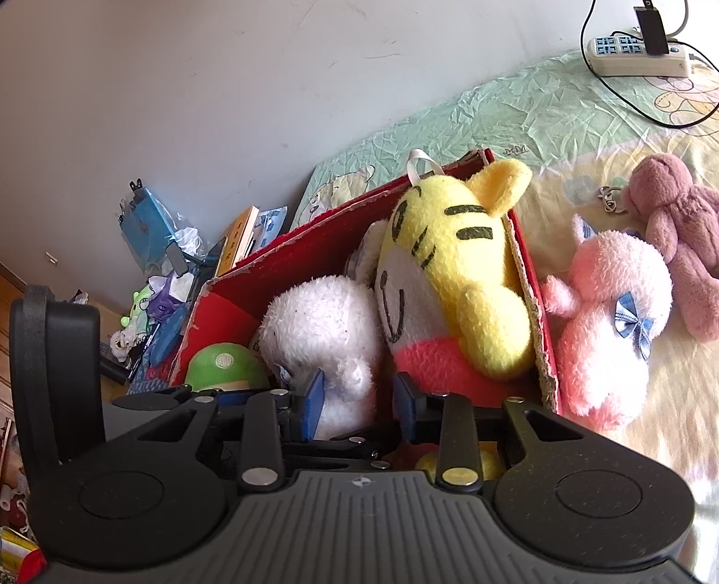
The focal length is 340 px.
Input: Tell me the distance between the point at [313, 72] and the point at [452, 37].
a. 25 cm
b. 5 cm
c. 55 cm
d. 12 cm
Output: a. 25 cm
Input: Depth check: is the point at [212, 114] in front of the point at [142, 187] from the camera's point of view?
a. No
b. Yes
Output: b. Yes
Input: How much farther from the camera is the point at [135, 308] than the point at [313, 72]?
a. 19 cm
b. 154 cm
c. 76 cm
d. 38 cm
Output: d. 38 cm
Input: What's the depth to the point at [452, 37]?
a. 26 cm
b. 9 cm
c. 43 cm
d. 16 cm
Output: c. 43 cm
Input: Tell me if the point at [185, 420] is beyond 3.8 cm from the camera.
a. No
b. Yes
Output: b. Yes
Input: Quick one: depth of the point at [422, 18]?
a. 84 cm
b. 41 cm
c. 20 cm
Output: b. 41 cm
